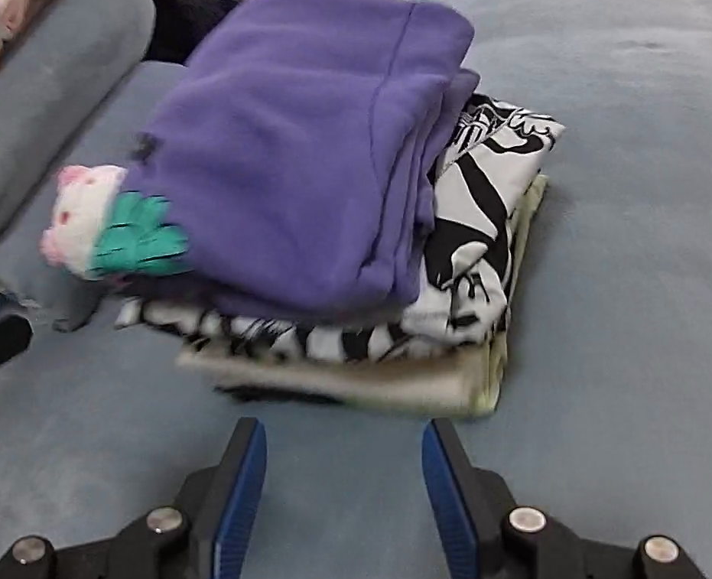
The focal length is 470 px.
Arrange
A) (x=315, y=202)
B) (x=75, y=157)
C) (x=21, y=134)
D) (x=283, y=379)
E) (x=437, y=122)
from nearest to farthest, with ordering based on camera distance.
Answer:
(x=315, y=202), (x=437, y=122), (x=283, y=379), (x=21, y=134), (x=75, y=157)

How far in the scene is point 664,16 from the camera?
1.520ft

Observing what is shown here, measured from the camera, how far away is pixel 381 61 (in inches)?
10.82

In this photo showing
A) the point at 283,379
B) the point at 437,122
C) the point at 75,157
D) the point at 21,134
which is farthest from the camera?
the point at 75,157

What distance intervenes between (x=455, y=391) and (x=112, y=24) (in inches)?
32.20

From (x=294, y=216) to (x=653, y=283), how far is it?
0.864ft

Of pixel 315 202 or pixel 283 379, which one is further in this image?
pixel 283 379

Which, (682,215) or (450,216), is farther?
(682,215)

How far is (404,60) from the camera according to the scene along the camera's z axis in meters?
0.27

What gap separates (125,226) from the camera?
262mm

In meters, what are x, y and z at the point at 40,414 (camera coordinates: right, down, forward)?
(-0.476, 0.185, 0.573)

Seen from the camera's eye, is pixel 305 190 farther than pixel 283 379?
No

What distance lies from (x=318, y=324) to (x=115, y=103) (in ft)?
2.30

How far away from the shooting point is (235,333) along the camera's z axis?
29.8cm

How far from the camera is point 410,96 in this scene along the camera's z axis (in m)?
0.25

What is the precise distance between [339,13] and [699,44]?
1.515 ft

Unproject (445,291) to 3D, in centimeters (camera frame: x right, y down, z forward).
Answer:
(4.6, 0.1, 24.0)

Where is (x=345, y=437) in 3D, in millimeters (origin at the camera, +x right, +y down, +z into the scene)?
(-8, 115, 353)

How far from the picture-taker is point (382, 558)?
0.903 feet

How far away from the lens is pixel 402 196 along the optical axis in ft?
0.79

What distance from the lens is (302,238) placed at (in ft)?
0.80

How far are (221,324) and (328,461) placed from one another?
0.14 meters

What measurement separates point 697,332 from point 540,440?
0.453 ft
